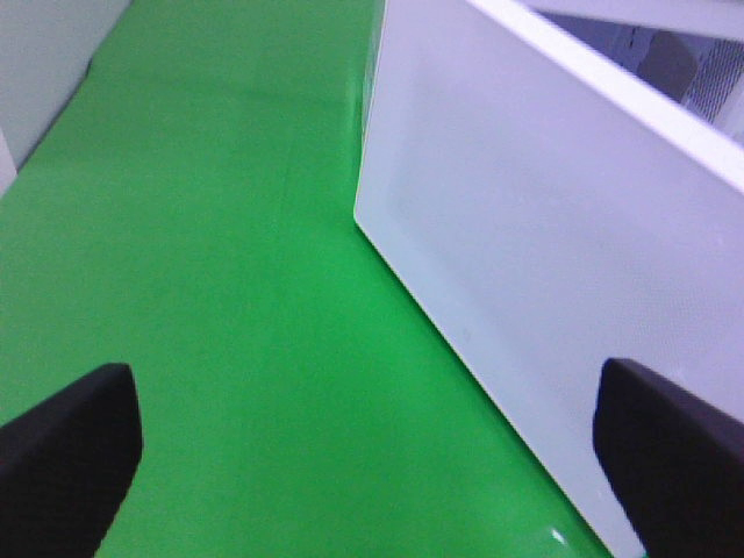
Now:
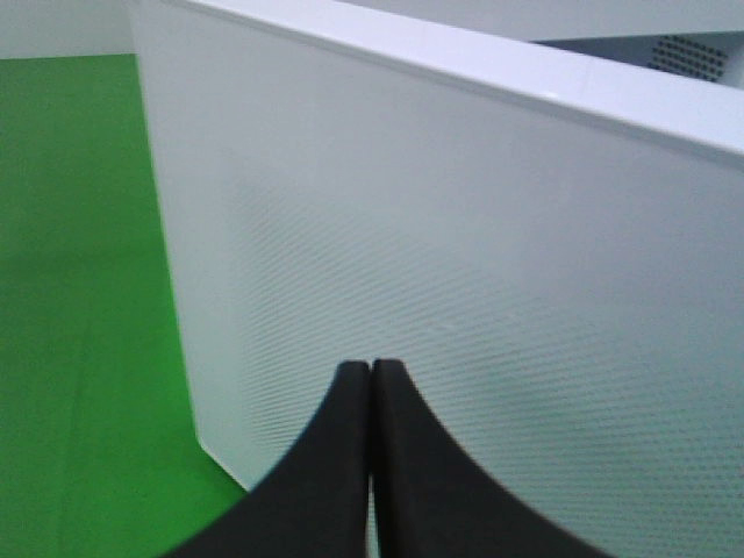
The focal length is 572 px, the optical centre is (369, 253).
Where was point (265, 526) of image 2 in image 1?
on the gripper
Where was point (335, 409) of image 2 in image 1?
on the gripper
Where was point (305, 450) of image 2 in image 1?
on the gripper
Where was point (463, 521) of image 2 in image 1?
on the gripper
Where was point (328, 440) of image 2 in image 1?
on the gripper
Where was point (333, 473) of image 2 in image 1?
on the gripper
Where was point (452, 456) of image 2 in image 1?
on the gripper
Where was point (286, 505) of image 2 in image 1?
on the gripper
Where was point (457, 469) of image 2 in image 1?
on the gripper
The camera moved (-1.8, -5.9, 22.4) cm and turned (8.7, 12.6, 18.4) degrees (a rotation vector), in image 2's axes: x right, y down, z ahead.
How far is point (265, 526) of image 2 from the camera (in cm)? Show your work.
Match in image 1: it moves with the camera, so can't triangulate
Depth ≈ 6.4 cm
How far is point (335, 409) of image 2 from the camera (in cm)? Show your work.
Match in image 1: it moves with the camera, so can't triangulate
Depth ≈ 9.4 cm
